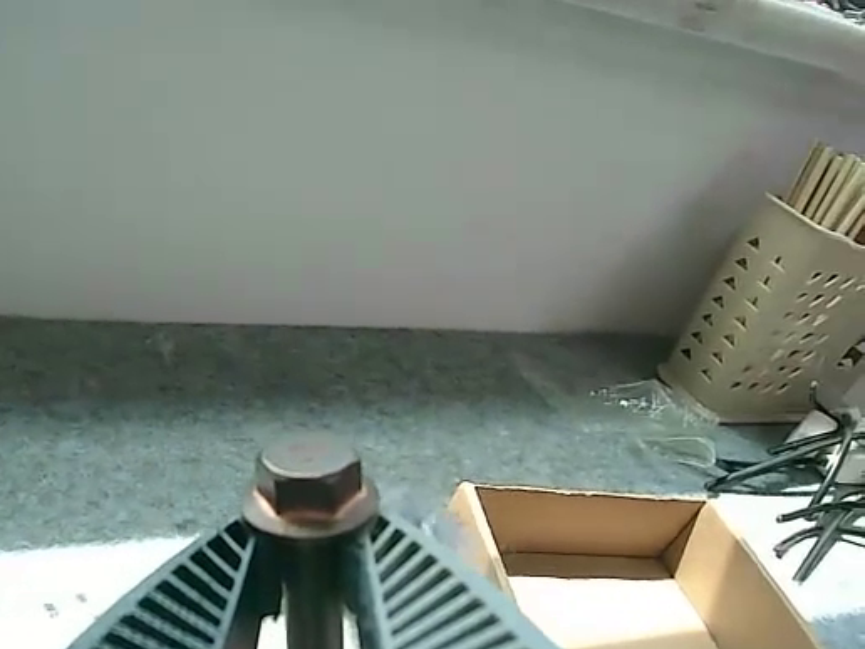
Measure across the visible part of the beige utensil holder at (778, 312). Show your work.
Physical span ≈ 14.9 cm
Opposite edges: (720, 414), (833, 234)
Span in the image = √((833 − 720)² + (414 − 234)²) = 213 px
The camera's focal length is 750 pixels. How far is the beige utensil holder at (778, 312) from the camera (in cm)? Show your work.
Distance = focal length × physical span / span in the image = 750 × 14.9 / 213 = 52.5 cm
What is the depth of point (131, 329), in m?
0.485
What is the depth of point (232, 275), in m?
0.496
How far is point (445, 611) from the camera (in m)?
0.096
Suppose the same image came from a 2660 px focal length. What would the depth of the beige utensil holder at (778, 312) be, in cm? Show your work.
Distance = focal length × physical span / span in the image = 2660 × 14.9 / 213 = 186.1 cm
